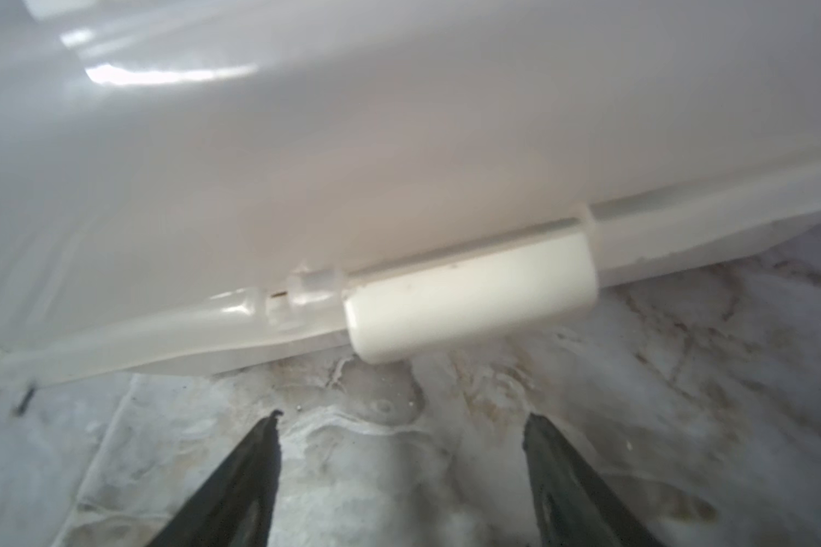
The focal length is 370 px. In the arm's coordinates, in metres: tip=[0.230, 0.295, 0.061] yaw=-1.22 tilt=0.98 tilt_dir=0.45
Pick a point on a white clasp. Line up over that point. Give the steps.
White clasp: at (472, 299)
Going straight down, the gripper lands at: (424, 440)
Offset right in the picture ≈ 0.018 m
Offset up in the picture ≈ 0.021 m
Picture right, in the arm's axes = (cos(yaw), sin(yaw)) = (cos(-1.22), sin(-1.22)) = (0.344, -0.939)
Picture up, in the arm's axes = (-sin(yaw), cos(yaw)) = (0.939, 0.344)
Move = offset right × picture right + offset up × picture up = 0.018 × (0.344, -0.939) + 0.021 × (0.939, 0.344) = (0.026, -0.010) m
Target = tip + move = (0.230, 0.295) + (0.026, -0.010) = (0.256, 0.285) m
Length of the move = √(0.026² + (-0.010)²) = 0.028 m
Lined up to begin with (within 0.02 m)? 0.028 ≥ 0.02, so no
